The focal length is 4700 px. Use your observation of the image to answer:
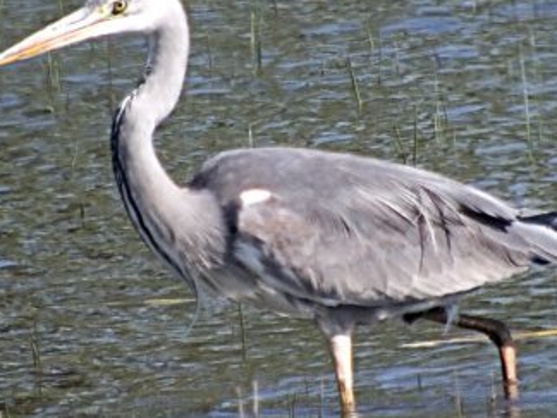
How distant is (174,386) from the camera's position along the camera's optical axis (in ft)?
52.2

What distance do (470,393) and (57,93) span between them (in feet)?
26.7

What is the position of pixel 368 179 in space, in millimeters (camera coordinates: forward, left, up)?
(15622, -300, 97)

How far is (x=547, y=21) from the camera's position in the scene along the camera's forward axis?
23.8 m

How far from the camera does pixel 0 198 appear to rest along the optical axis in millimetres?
20342

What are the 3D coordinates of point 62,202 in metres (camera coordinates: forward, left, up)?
(20.10, 0.92, 0.03)

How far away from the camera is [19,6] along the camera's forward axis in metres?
26.5

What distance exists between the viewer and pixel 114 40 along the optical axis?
25.7 m

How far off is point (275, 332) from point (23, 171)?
165 inches

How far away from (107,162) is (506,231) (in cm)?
569

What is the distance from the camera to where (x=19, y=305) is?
17.8m

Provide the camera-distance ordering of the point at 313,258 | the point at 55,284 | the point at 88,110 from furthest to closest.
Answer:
1. the point at 88,110
2. the point at 55,284
3. the point at 313,258

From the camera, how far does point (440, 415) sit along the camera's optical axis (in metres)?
14.9

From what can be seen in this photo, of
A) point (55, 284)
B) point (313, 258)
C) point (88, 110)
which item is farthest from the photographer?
point (88, 110)

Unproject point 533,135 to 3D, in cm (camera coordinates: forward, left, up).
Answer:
(2039, -111, 32)

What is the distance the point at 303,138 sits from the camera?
20925mm

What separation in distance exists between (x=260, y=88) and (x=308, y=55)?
0.98m

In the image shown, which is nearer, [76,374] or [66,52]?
[76,374]

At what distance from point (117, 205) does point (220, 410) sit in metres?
4.59

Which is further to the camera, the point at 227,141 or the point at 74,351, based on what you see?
the point at 227,141

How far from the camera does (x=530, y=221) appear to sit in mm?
15650

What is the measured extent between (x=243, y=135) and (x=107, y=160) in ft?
2.05

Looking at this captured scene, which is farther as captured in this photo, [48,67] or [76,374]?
[48,67]
